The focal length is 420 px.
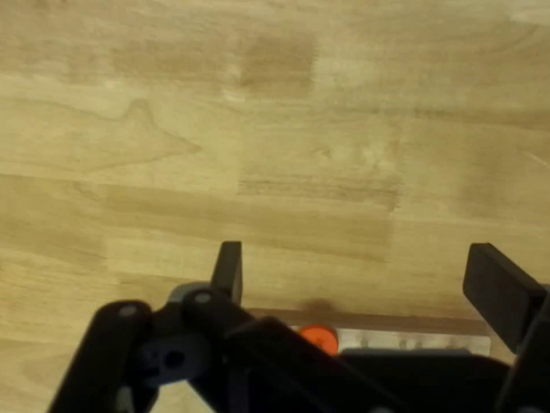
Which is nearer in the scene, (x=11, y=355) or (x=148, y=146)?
(x=148, y=146)

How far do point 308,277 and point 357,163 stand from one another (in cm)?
10.6

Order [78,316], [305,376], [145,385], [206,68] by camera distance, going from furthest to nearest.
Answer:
[78,316] → [206,68] → [145,385] → [305,376]

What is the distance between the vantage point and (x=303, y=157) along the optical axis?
343 millimetres

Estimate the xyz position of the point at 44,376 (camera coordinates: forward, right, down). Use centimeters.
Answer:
(39.4, -21.6, 15.9)

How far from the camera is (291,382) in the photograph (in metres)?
0.079

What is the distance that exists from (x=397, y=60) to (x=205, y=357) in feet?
0.936

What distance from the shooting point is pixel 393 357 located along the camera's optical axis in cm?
9.6

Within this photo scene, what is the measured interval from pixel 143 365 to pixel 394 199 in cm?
27.9

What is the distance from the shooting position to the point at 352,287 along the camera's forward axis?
36.4 centimetres

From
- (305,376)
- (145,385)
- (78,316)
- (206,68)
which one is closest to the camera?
(305,376)

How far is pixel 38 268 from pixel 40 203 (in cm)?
6.0

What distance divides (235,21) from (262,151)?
10.2 cm

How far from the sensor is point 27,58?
338mm

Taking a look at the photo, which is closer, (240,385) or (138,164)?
(240,385)

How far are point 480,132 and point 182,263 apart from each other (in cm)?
26.8

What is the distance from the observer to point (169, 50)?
0.332 meters

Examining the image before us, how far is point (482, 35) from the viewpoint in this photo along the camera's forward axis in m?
0.321

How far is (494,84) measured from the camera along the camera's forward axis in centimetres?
32.8

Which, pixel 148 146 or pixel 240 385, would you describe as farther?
pixel 148 146

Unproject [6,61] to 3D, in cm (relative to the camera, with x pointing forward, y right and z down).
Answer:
(33.9, -21.7, -11.7)

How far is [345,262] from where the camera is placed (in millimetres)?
359

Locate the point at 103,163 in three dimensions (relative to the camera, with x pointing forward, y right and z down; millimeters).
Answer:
(351, -143, -36)
